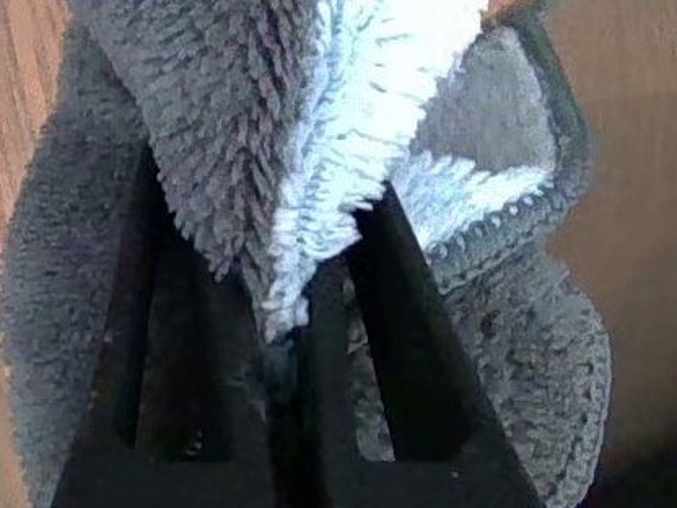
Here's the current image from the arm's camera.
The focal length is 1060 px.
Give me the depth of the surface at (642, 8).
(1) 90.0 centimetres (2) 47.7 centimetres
2
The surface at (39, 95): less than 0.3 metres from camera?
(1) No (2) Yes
1
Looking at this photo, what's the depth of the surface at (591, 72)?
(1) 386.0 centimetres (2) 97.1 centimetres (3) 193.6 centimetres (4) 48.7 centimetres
4
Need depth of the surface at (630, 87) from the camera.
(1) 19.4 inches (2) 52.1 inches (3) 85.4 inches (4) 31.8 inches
1
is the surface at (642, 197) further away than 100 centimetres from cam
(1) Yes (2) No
2
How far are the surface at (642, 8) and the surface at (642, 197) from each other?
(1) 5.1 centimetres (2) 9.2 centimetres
2
